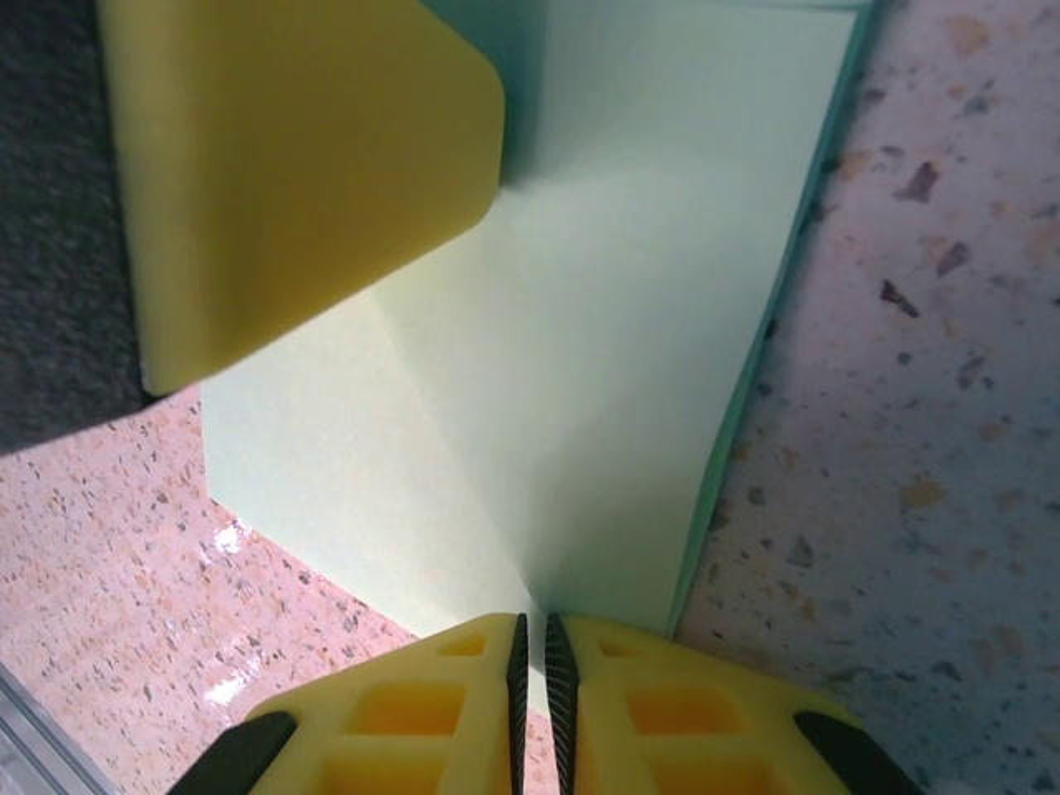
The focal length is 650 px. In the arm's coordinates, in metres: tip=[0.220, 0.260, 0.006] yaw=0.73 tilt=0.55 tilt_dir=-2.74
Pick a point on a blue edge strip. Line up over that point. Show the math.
Blue edge strip: pixel (837, 120)
Spot straight below the gripper: (545, 640)
Offset right in the picture ≈ 0.032 m
Offset up in the picture ≈ 0.067 m
Picture right, in the arm's axes = (cos(yaw), sin(yaw)) = (cos(0.73), sin(0.73)) = (0.745, 0.667)
Picture up, in the arm's axes = (-sin(yaw), cos(yaw)) = (-0.667, 0.745)
Move = offset right × picture right + offset up × picture up = 0.032 × (0.745, 0.667) + 0.067 × (-0.667, 0.745) = (-0.021, 0.071) m
Target = tip + move = (0.220, 0.260) + (-0.021, 0.071) = (0.199, 0.331) m
Distance to move = √((-0.021)² + 0.071²) = 0.074 m
Lined up before moving (within 0.02 m)? 0.074 ≥ 0.02, so no
